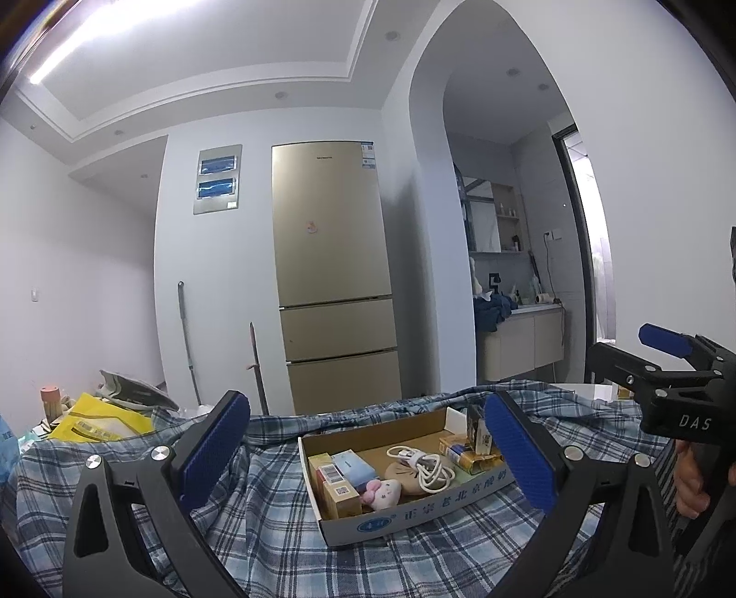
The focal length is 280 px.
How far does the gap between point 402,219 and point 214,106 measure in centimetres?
163.2

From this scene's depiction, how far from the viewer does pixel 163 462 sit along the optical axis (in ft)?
0.197

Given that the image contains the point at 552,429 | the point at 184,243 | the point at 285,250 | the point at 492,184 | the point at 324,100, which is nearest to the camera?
the point at 552,429

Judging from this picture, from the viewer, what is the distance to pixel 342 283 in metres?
1.272

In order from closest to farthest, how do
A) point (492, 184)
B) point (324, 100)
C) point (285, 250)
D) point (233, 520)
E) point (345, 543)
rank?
point (345, 543) → point (233, 520) → point (285, 250) → point (324, 100) → point (492, 184)

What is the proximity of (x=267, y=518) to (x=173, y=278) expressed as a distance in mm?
1789

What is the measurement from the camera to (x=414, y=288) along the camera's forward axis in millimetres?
1686

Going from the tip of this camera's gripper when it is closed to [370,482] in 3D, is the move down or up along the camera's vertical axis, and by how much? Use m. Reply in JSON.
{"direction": "down", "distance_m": 0.145}

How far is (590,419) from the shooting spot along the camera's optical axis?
306 millimetres

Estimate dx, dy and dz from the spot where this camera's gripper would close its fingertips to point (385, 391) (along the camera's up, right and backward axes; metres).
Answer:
(-0.351, 0.087, -1.187)

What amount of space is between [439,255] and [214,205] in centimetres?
145.2

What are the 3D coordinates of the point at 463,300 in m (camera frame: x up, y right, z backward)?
(0.055, 0.525, -1.485)

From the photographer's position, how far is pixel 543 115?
1.520 metres

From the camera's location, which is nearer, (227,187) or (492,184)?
(227,187)

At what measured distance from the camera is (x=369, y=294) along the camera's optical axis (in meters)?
1.300

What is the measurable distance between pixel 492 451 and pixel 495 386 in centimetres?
21.6

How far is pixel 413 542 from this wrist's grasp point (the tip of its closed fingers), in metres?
0.189

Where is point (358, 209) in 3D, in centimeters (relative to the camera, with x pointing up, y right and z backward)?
(48.2, -4.3, -128.4)

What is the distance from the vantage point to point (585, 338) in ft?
5.322

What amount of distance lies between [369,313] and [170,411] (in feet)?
3.156

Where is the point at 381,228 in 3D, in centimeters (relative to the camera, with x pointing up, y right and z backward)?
(39.0, 6.6, -131.1)

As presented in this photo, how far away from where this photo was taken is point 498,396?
105 millimetres

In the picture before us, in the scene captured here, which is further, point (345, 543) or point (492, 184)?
point (492, 184)

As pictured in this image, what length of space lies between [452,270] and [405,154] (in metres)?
0.802

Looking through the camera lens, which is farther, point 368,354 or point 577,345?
point 577,345

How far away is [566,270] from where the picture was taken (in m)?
1.754

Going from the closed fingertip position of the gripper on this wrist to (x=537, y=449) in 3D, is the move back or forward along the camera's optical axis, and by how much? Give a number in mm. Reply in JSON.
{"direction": "back", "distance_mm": 59}
